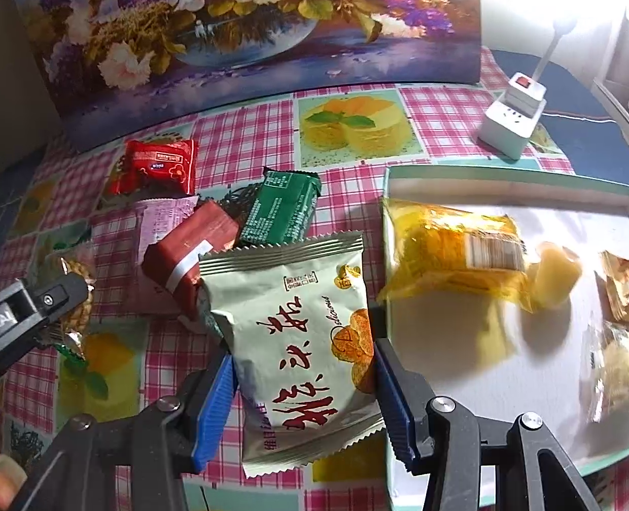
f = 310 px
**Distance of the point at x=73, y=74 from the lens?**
~27.7cm

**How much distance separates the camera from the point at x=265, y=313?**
~10.8cm

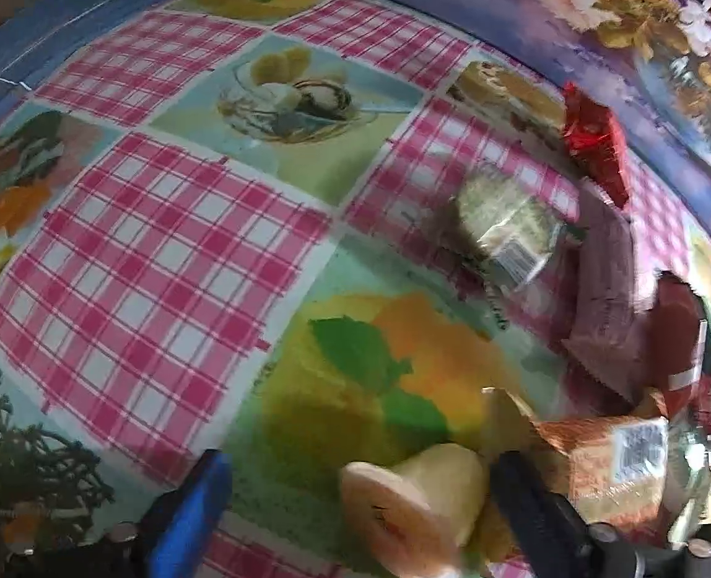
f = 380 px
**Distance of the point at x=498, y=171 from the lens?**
~16.8cm

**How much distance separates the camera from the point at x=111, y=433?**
~10.5cm

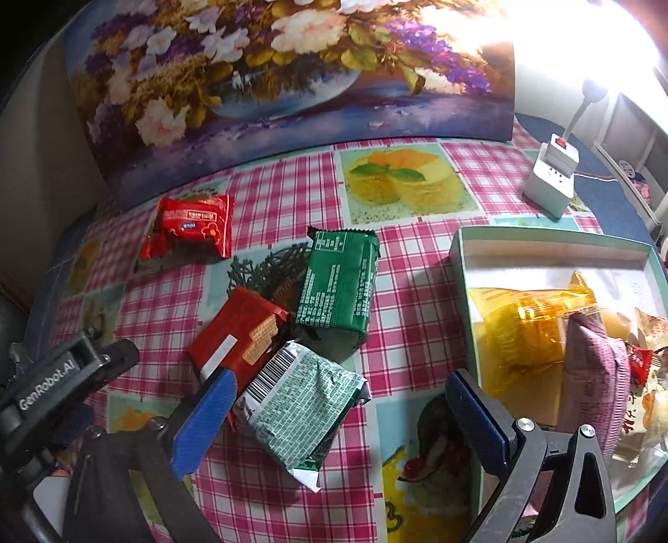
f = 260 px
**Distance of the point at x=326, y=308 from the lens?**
~14.3cm

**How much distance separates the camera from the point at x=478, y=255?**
~16.4cm

